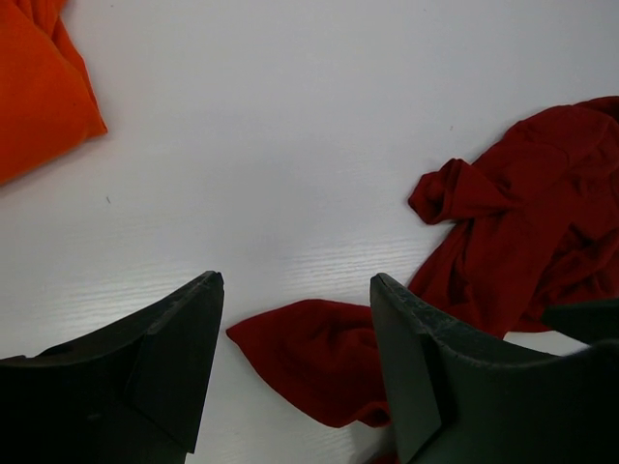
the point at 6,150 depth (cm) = 28
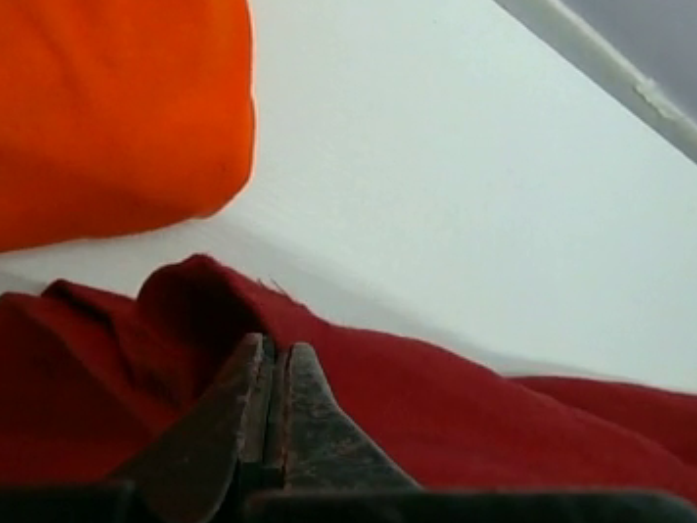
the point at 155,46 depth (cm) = 22
